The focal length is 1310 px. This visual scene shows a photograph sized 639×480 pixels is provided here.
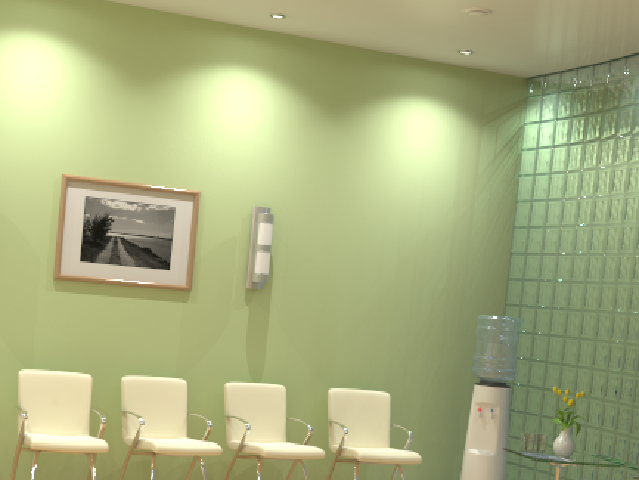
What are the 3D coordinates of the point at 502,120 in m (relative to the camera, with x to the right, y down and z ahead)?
(1.39, -0.90, 10.33)

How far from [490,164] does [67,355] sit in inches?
144

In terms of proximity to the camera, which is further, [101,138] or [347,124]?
[347,124]

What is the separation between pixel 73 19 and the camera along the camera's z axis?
868 centimetres

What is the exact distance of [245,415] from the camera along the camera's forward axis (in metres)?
9.04

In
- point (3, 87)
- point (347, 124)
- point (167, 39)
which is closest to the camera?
point (3, 87)

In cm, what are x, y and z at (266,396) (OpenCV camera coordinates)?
(-37, 110, 918)

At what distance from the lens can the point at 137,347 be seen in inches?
350

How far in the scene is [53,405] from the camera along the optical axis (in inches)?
329

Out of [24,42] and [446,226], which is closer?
[24,42]

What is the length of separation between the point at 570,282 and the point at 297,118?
2.29 meters

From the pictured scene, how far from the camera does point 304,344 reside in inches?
375

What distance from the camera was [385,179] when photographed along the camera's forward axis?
32.3 feet

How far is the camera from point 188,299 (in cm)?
907

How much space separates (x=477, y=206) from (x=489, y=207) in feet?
0.36

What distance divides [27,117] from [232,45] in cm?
157

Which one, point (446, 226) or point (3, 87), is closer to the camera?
point (3, 87)

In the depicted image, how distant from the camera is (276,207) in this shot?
9398mm

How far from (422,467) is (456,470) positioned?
1.03 feet

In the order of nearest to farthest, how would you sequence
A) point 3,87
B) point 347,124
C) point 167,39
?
point 3,87 < point 167,39 < point 347,124

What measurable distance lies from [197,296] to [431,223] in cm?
199

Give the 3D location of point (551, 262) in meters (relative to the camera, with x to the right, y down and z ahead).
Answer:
(1.70, 0.17, 9.89)

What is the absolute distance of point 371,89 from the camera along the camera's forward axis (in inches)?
385
